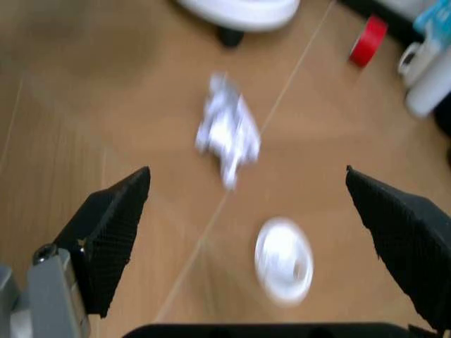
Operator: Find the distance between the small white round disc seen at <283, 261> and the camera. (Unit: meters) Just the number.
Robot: 0.373
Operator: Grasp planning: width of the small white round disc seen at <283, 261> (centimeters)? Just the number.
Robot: 10.1
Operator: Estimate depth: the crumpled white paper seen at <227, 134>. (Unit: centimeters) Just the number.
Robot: 37.5
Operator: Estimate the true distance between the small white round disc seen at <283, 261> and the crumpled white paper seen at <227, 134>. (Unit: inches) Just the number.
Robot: 7.1
